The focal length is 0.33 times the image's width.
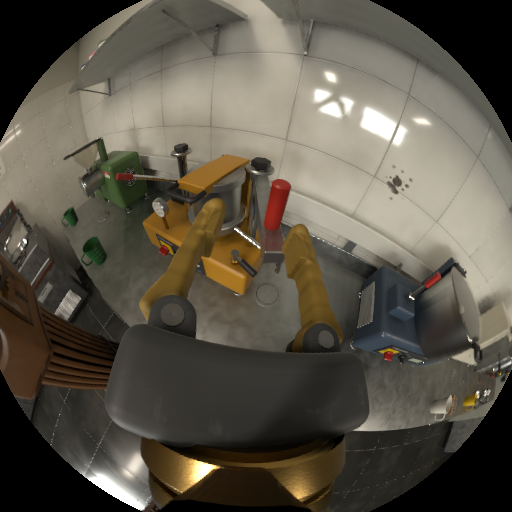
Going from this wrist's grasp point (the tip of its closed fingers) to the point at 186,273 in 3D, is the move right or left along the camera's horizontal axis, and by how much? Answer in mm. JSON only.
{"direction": "left", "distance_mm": 32}

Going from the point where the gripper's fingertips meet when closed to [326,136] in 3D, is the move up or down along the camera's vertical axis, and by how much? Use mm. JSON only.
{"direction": "up", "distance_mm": 331}

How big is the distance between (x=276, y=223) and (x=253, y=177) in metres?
0.164

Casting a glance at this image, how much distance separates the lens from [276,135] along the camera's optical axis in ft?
1.466

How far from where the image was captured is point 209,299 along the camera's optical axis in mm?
542

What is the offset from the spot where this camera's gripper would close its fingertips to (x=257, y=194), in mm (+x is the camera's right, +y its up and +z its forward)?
(2, 76, 128)

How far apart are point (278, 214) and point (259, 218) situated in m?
0.045

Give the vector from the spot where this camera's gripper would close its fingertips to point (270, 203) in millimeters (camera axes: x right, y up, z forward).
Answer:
(16, 36, 49)

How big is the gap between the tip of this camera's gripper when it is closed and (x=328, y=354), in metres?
0.106

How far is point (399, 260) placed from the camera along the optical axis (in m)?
0.495

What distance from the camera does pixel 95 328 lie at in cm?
102.8

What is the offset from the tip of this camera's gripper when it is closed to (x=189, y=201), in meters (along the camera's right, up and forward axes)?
(-0.123, 0.077, 0.150)

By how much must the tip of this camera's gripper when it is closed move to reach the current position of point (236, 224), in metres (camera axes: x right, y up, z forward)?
(-0.051, 0.059, 0.301)

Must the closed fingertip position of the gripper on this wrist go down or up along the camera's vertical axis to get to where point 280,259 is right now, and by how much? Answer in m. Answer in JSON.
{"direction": "down", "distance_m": 0.028}

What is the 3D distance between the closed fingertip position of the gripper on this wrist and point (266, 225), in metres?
0.077

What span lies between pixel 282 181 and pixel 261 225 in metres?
0.067

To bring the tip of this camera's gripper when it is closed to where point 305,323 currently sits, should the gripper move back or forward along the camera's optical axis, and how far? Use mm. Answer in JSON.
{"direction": "back", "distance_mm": 50}

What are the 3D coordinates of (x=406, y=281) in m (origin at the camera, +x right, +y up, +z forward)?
(0.562, -0.095, 0.447)

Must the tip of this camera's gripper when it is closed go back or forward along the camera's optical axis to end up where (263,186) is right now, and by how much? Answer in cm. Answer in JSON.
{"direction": "forward", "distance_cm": 14.6}

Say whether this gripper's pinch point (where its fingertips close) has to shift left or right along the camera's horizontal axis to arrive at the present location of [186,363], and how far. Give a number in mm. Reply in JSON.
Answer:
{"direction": "left", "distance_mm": 17}
